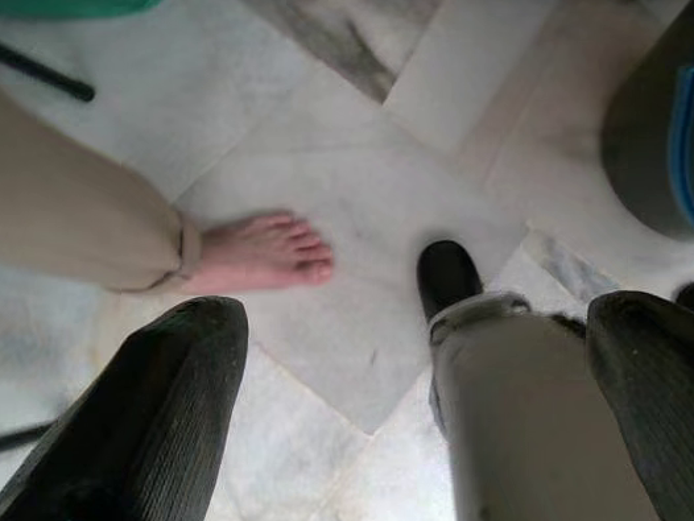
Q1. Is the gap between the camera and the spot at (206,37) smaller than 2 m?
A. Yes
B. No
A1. A

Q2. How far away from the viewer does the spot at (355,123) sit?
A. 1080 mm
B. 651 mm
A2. B

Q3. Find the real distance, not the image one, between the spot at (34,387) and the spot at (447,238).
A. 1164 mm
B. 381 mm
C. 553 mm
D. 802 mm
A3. C

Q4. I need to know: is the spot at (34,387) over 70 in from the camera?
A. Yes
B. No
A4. B

